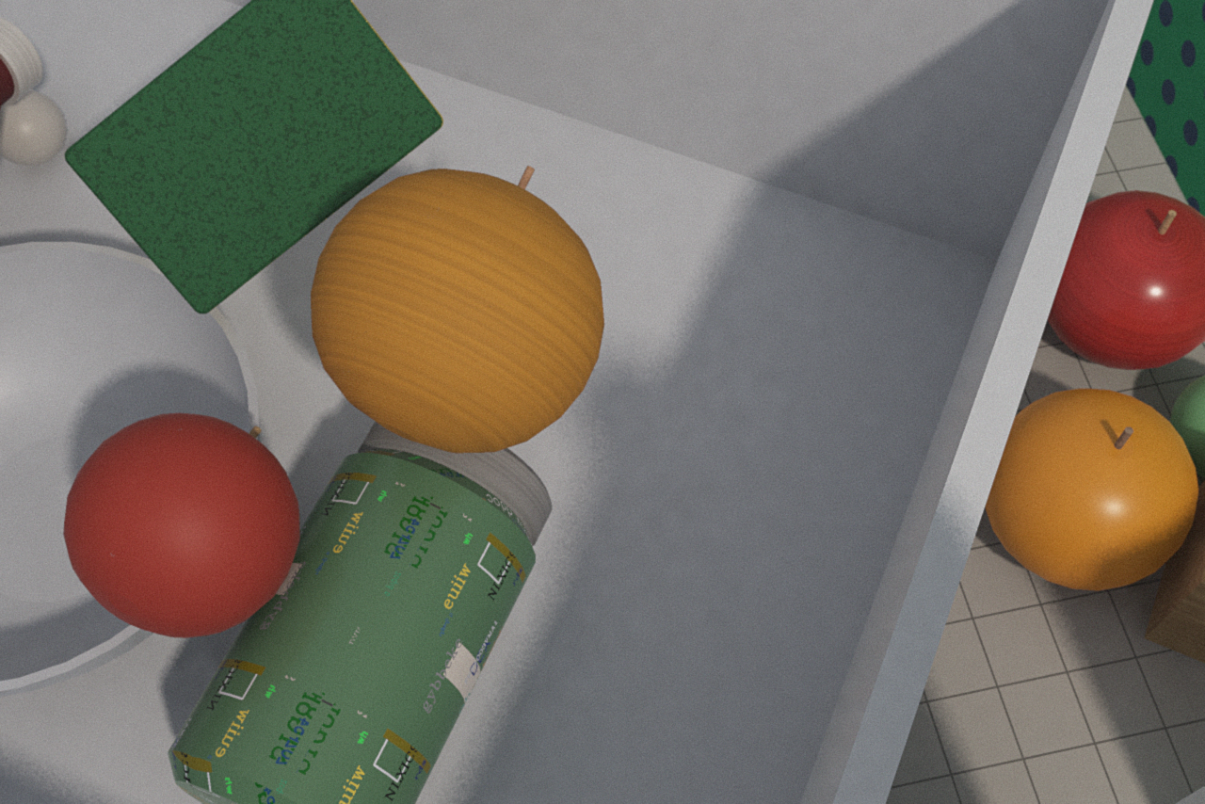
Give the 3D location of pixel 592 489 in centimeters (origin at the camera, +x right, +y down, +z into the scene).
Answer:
(-0.3, 3.1, 47.7)

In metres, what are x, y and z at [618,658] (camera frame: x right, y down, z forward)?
(0.005, 0.084, 0.447)

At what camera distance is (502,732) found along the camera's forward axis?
1.428 ft

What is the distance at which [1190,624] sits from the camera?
0.431 m

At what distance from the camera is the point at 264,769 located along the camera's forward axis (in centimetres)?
35.7

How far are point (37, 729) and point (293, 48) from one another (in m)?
0.231

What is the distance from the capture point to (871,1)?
1.457 feet

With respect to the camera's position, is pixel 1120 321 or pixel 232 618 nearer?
pixel 232 618

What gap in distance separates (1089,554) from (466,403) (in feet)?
0.667

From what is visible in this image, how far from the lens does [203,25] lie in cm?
58.6

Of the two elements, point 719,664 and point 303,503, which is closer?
point 719,664

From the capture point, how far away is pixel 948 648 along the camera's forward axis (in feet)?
1.481

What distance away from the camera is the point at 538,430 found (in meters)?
0.376

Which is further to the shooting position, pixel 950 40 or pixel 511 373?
pixel 950 40

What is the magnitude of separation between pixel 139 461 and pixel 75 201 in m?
0.228

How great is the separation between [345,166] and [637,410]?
0.456 ft

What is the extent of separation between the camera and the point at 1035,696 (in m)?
0.443

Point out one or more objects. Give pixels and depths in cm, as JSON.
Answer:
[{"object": "jar", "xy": [369, 632], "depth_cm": 37.6}]
